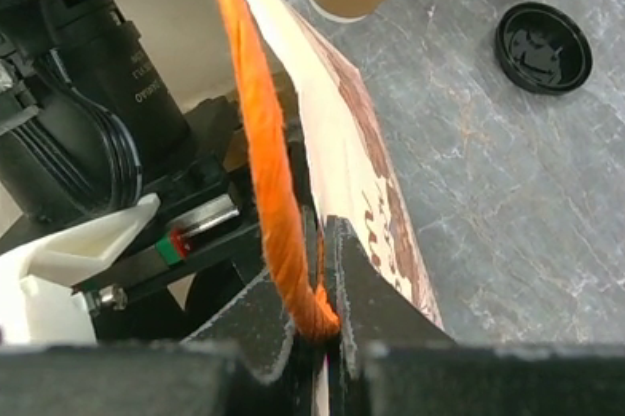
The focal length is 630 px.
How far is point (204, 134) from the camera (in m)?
0.188
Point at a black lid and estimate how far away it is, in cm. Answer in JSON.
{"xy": [544, 53], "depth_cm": 55.8}
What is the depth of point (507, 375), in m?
0.033
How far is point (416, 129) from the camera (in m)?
0.506
